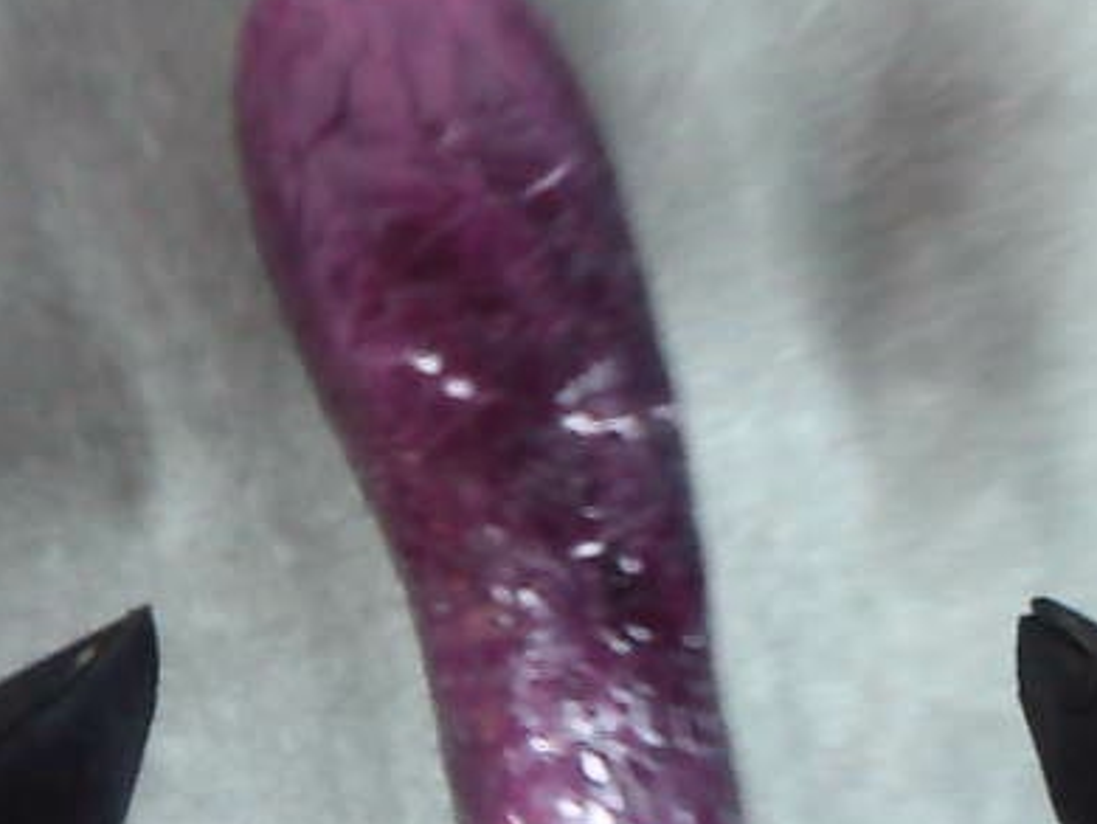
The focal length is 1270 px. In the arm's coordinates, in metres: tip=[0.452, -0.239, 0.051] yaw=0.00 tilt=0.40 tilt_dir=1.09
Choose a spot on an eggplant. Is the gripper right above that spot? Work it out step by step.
Eggplant: at (518, 527)
Where the gripper would land: (591, 647)
Offset right in the image ≈ -0.008 m
Offset up in the image ≈ 0.013 m
Image right, in the arm's axes = (cos(yaw), sin(yaw)) = (cos(0.00), sin(0.00)) = (1.000, 0.000)
Image up, in the arm's axes = (-sin(yaw), cos(yaw)) = (0.000, 1.000)
Move = offset right × image right + offset up × image up = -0.008 × (1.000, 0.000) + 0.013 × (0.000, 1.000) = (-0.008, 0.013) m
Target = tip + move = (0.452, -0.239) + (-0.008, 0.013) = (0.444, -0.226) m
Distance to move = √((-0.008)² + 0.013²) = 0.015 m
Lined up (within 0.02 m)? 0.015 < 0.02, so yes
